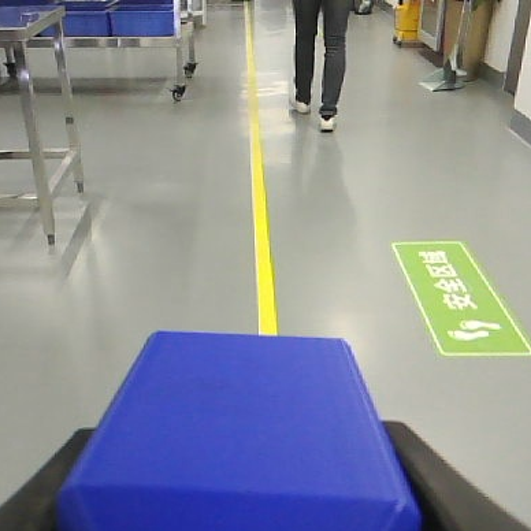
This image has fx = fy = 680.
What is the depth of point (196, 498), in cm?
8.4
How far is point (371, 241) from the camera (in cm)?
257.6
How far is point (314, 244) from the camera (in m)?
2.558
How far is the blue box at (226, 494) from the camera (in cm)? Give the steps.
Actual size: about 4.4 cm
Edges: (59, 494), (411, 494)
Size in pixels = 411 - 59 = 352 px
Depth = focal length * actual size / size in pixels = 680 * 4.4 / 352 = 8.5 cm
